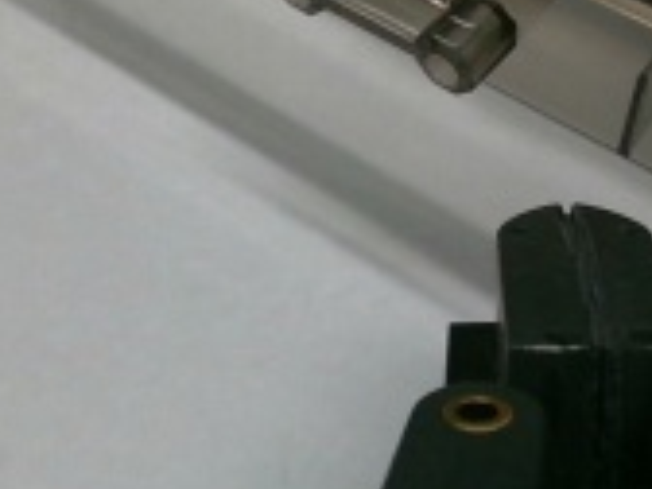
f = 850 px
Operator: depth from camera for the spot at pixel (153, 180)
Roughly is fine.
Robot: Approx. 16 cm.
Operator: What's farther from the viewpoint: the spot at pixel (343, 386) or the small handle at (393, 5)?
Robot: The spot at pixel (343, 386).
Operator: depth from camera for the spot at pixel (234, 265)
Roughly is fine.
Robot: Approx. 15 cm.
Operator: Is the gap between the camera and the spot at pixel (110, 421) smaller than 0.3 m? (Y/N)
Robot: Y.
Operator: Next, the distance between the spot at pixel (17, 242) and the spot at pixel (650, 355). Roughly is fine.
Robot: Approx. 12 cm.
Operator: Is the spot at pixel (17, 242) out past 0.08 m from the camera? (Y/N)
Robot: Y.
